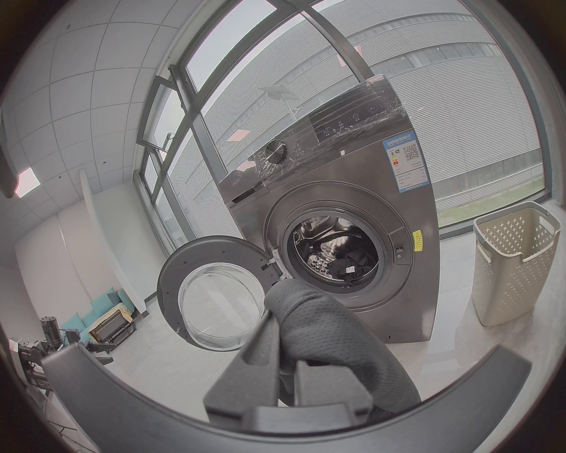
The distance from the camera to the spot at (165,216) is 291.9 centimeters.
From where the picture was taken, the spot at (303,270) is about 55.7 centimeters away.
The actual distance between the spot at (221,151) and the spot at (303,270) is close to 153.5 centimeters.
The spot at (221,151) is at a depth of 147.9 centimeters.
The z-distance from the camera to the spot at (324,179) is 34.1 centimeters.
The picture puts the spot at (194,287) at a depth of 42.0 centimeters.
